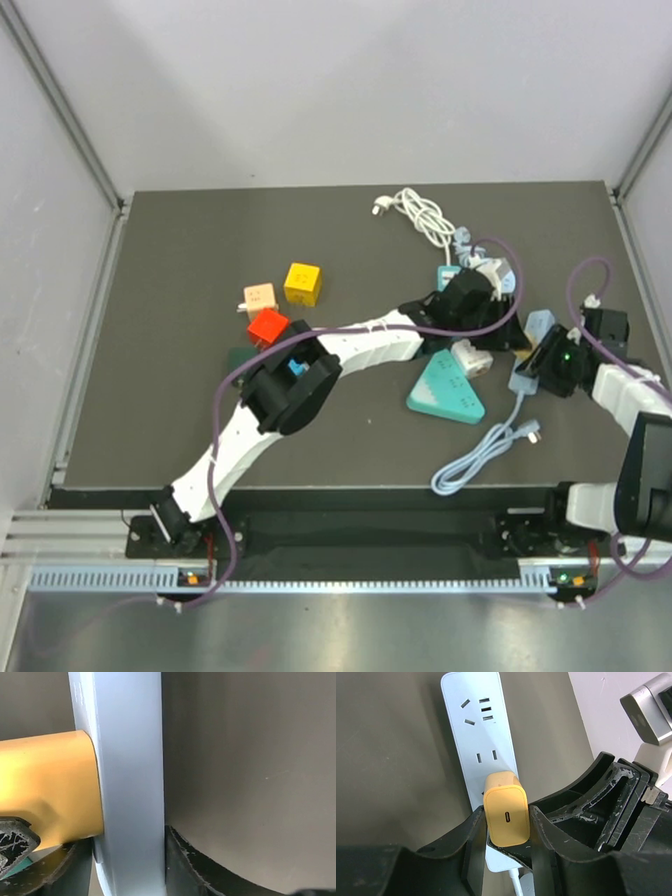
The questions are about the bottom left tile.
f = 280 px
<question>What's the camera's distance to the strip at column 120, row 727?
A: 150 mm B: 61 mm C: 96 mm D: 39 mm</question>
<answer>C</answer>
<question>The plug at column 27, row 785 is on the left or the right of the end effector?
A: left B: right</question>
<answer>A</answer>
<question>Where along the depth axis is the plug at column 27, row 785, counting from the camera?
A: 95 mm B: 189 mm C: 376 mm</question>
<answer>A</answer>
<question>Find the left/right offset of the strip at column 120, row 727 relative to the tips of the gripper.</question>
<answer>1 mm to the left</answer>
